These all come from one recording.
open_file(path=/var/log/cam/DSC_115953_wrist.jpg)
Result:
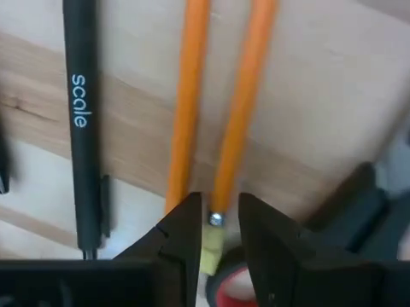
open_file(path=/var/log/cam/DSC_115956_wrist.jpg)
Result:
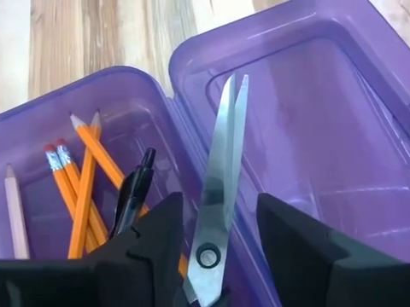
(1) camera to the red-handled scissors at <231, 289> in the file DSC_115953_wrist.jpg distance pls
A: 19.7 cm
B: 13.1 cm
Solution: B: 13.1 cm
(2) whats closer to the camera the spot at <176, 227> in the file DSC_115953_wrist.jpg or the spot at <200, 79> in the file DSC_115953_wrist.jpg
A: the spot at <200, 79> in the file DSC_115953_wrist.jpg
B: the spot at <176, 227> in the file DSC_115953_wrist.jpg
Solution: B: the spot at <176, 227> in the file DSC_115953_wrist.jpg
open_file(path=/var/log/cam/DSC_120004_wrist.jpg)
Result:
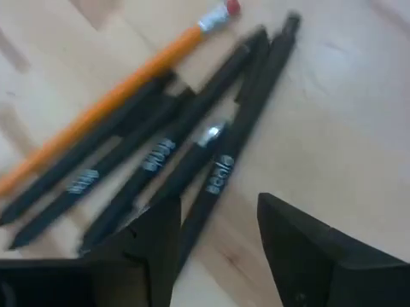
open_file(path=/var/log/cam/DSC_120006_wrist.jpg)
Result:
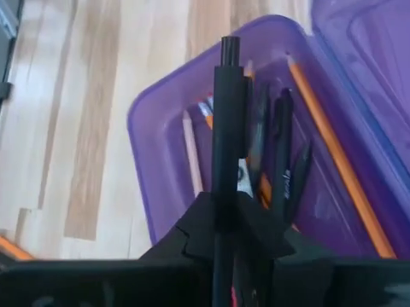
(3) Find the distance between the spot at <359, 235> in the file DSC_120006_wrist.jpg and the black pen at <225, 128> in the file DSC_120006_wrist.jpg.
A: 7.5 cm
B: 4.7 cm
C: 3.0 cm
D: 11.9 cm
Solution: D: 11.9 cm
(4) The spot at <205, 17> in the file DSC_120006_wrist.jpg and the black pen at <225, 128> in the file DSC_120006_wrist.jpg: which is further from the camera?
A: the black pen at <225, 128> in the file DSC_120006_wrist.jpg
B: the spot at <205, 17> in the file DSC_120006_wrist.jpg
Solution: B: the spot at <205, 17> in the file DSC_120006_wrist.jpg
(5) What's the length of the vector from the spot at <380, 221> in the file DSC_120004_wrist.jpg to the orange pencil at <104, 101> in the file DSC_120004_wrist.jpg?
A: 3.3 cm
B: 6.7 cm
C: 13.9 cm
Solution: C: 13.9 cm
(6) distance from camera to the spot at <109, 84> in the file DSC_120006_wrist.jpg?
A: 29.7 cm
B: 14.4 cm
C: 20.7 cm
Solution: A: 29.7 cm
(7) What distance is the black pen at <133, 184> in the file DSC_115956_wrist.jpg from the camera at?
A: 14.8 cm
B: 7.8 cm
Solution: A: 14.8 cm
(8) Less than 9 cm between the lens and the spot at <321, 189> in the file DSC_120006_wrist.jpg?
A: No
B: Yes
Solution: A: No
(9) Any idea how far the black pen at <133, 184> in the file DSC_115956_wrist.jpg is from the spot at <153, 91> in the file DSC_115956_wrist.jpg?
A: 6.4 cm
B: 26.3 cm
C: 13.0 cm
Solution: A: 6.4 cm
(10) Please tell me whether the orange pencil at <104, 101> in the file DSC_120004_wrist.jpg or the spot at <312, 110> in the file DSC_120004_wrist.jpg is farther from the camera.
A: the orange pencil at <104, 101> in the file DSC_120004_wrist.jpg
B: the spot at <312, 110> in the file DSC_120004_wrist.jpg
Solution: A: the orange pencil at <104, 101> in the file DSC_120004_wrist.jpg
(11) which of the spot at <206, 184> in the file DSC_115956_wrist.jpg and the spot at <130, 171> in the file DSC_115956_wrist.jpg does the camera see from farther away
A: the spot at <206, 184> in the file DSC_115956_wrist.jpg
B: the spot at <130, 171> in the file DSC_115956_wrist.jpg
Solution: B: the spot at <130, 171> in the file DSC_115956_wrist.jpg
